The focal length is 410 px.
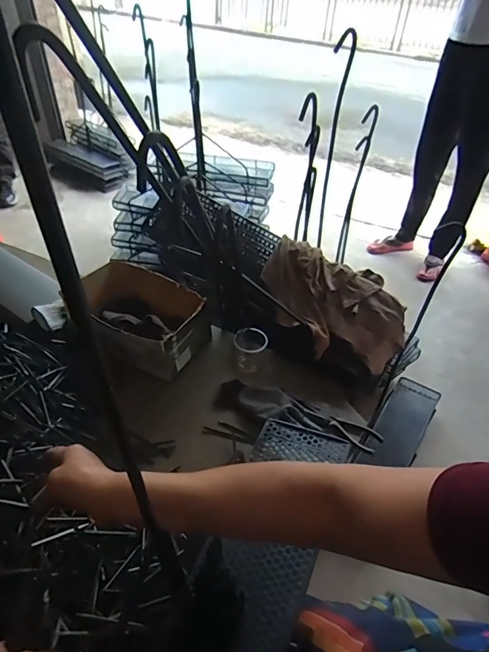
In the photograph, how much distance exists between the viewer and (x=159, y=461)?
0.717 metres

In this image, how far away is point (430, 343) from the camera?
1.782 meters

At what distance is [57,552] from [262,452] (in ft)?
1.071

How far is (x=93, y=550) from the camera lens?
527mm

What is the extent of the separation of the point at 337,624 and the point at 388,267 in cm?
211.3

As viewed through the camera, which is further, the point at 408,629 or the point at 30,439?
the point at 30,439

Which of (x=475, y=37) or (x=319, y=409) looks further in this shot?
(x=475, y=37)

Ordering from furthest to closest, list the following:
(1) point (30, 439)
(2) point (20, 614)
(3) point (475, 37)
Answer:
1. (3) point (475, 37)
2. (1) point (30, 439)
3. (2) point (20, 614)

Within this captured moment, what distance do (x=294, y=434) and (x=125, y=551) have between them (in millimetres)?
315

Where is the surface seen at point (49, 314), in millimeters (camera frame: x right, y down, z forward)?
(-425, -17, 907)

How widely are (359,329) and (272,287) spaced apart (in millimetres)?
202

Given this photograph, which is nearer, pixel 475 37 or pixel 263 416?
pixel 263 416

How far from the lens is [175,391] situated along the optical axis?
0.819 meters

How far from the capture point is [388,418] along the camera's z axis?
4.737 feet

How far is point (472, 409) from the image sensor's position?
5.204ft

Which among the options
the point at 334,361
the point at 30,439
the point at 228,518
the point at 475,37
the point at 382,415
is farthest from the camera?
the point at 475,37

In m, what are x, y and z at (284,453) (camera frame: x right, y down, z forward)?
(0.064, 0.207, 0.634)

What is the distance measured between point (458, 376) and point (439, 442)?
332 mm

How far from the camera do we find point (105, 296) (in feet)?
3.261

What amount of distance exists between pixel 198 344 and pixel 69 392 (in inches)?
11.41

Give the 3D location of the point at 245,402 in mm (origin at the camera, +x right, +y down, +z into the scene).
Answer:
(3, 157, 800)

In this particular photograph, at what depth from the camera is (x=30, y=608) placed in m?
0.450

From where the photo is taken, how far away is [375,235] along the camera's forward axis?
276.1 cm
